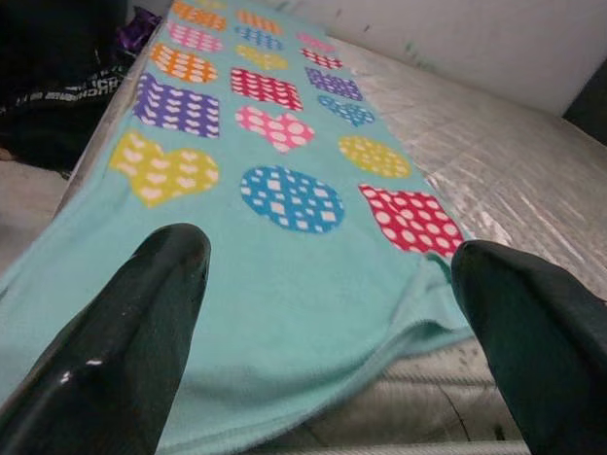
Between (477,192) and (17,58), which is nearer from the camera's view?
(477,192)

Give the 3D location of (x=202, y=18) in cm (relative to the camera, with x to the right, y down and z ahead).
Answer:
(-23.9, -49.7, 93.1)

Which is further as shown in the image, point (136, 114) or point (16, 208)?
point (16, 208)

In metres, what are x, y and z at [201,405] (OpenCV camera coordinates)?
(-0.067, 0.118, 0.260)

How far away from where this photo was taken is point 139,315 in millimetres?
64

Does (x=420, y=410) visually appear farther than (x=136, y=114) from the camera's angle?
No

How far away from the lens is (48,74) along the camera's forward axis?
0.961m

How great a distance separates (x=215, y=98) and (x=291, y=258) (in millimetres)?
360

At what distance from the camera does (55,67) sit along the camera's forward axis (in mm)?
967

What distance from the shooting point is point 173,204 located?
398mm

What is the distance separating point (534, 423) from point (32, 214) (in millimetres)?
979

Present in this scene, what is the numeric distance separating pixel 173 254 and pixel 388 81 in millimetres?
1203

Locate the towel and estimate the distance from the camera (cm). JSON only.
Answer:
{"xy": [283, 188], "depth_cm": 49.8}

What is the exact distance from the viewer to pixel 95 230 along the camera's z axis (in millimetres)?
333

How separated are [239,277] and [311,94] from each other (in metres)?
0.561

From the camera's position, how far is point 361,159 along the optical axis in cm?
64.4

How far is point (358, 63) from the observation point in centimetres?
119.6

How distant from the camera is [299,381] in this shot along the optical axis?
0.283m
